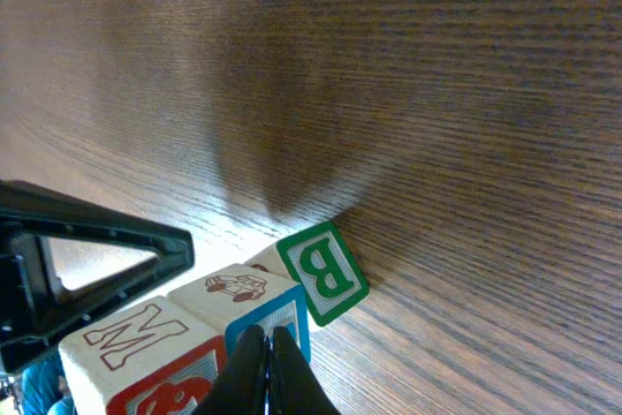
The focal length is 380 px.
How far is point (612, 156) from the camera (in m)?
0.078
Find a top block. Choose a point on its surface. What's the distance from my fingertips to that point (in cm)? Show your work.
Where the fingertips would meet: at (264, 343), depth ~ 9.5 cm
Top block: at (310, 258), depth ~ 12.2 cm
Forward = object depth - fingertip depth = 12.2 - 9.5 = 2.7 cm
Right of the fingertips ~ 1.5 cm
Down from the fingertips ~ -1.8 cm
Straight-line distance = sqrt(forward**2 + right**2 + down**2) = sqrt(2.7**2 + 1.5**2 + (-1.8)**2) = 3.6 cm
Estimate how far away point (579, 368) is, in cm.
9.2
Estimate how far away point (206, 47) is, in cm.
16.3
